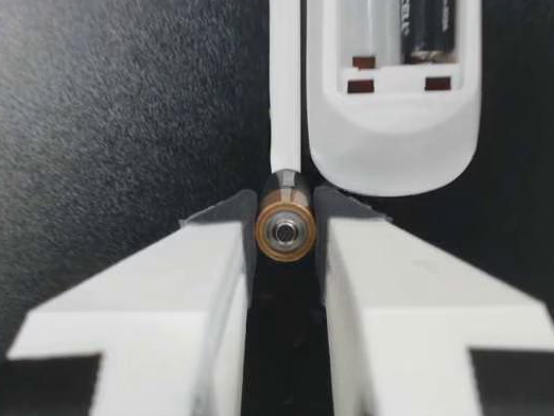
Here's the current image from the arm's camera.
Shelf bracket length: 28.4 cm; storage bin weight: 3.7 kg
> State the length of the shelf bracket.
The shelf bracket is 28.4 cm long.
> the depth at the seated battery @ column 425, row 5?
About 172 mm
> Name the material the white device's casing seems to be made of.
White plastic
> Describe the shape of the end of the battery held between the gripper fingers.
The end of the battery is round.
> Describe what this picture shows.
A gripper with white fingers holds a battery above a dark surface, next to a white device with an open battery compartment.
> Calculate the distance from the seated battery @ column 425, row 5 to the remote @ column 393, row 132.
About 33 mm
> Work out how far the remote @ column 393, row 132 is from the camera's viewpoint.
About 177 mm
